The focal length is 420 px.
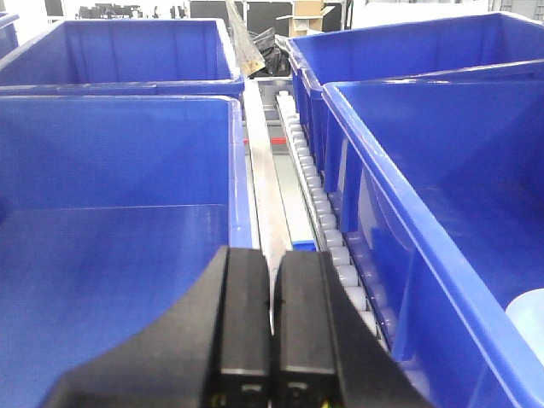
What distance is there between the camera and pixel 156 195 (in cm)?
56.2

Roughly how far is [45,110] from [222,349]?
1.637 ft

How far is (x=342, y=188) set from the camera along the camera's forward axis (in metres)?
0.563

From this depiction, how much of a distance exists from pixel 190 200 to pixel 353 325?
500mm

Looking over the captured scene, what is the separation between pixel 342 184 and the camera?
1.860 ft

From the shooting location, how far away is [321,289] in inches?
3.88

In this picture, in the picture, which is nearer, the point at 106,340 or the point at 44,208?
the point at 106,340

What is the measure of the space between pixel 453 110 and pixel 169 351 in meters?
0.610

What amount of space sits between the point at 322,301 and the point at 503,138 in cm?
63.2

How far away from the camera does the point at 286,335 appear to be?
8.5 cm

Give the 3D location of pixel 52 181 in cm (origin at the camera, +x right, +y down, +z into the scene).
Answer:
(-28.2, -2.9, 53.7)

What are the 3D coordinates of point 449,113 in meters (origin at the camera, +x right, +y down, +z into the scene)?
(0.250, -0.129, 0.598)

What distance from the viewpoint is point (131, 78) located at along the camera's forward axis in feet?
3.062

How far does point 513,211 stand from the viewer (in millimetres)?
601

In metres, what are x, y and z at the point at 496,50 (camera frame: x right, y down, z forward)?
(0.462, -0.316, 0.870)

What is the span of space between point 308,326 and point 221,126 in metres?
0.456

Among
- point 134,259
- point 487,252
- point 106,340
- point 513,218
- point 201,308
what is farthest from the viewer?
point 513,218

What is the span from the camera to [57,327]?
1.335 ft

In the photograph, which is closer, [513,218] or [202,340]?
[202,340]

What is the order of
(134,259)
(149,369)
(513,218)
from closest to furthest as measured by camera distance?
(149,369) → (134,259) → (513,218)

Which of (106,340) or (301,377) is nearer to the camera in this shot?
(301,377)

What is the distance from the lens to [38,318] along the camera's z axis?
416 millimetres

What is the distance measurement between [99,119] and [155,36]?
473mm
